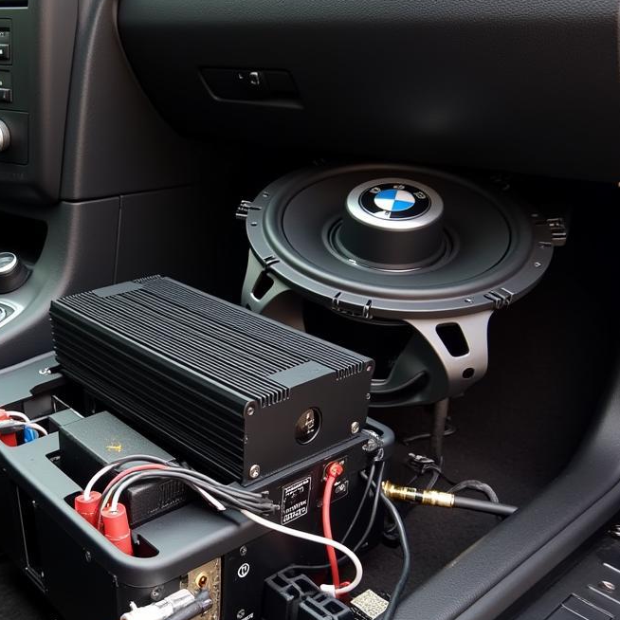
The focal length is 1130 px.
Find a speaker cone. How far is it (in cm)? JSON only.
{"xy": [399, 264], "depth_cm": 110.1}
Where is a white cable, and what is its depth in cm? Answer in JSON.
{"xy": [320, 543], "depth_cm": 94.6}
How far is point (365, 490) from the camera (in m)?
0.985
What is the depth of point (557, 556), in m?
0.926
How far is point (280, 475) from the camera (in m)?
0.889
